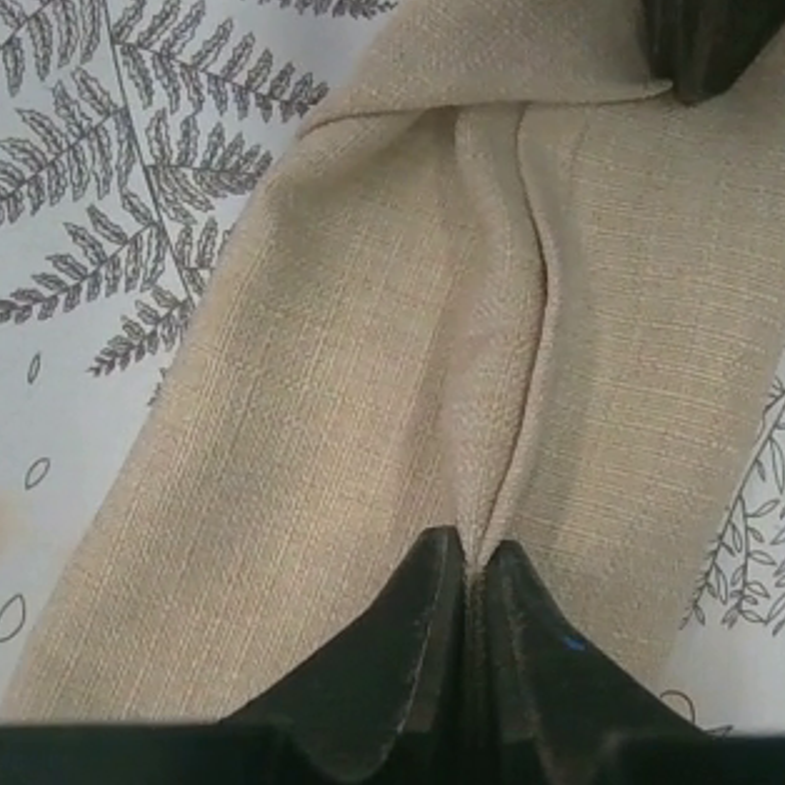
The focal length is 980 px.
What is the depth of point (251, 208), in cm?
16.4
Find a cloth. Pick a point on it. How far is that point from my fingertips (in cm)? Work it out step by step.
Where the fingertips would meet: at (473, 557), depth ≈ 14.9 cm
Cloth: at (498, 303), depth ≈ 16.3 cm
Forward = object depth - fingertip depth = 16.3 - 14.9 = 1.4 cm
Right of the fingertips ≈ 0.4 cm
Down from the fingertips ≈ -4.0 cm
Total distance = sqrt(forward^2 + right^2 + down^2) = sqrt(1.4^2 + 0.4^2 + (-4.0)^2) = 4.3 cm
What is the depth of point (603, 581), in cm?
16.6
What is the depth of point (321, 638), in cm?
16.8
